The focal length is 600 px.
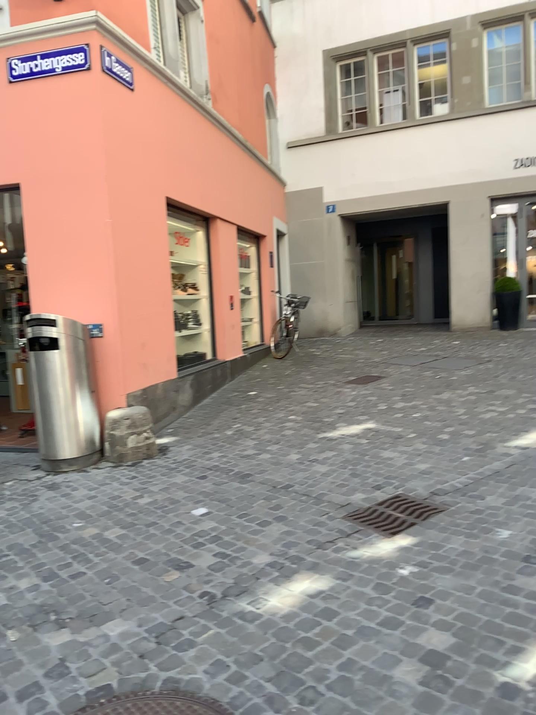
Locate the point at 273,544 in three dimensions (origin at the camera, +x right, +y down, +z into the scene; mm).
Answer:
(24, 998, 3145)

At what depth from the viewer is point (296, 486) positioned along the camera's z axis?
159 inches

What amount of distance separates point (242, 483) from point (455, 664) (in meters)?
2.30

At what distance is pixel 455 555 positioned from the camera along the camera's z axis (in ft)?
9.36

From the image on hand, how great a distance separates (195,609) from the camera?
100 inches

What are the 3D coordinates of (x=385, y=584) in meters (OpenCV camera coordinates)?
(0.51, 1.01, 2.64)

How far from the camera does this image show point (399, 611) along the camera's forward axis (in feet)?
7.87

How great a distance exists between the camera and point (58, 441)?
16.0 feet

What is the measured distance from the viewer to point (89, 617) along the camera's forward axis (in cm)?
255

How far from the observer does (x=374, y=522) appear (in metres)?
3.34

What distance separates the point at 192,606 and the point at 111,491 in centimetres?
181

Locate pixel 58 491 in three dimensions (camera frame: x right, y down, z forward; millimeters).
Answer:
(-1519, 982, 4301)

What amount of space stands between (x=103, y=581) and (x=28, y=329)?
2.58 metres

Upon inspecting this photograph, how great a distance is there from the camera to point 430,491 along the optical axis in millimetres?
3723

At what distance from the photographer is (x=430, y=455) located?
14.4 feet

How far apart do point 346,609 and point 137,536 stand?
1.42 m
